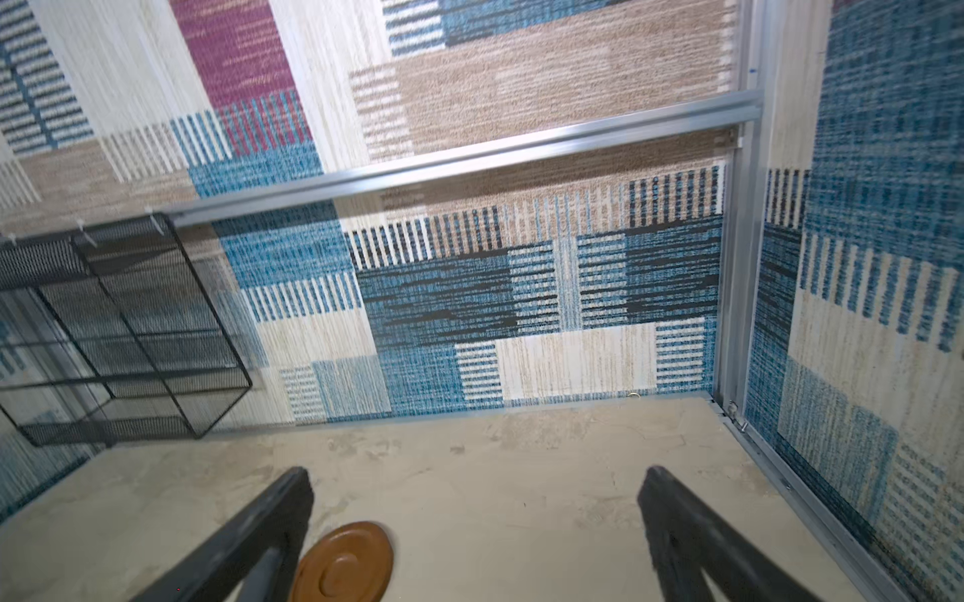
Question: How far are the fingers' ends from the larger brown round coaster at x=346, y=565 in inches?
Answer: 15.1

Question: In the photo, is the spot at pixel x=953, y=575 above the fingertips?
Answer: no

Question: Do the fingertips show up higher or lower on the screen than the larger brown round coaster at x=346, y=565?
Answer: higher

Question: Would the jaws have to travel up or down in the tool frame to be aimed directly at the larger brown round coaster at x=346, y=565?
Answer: down

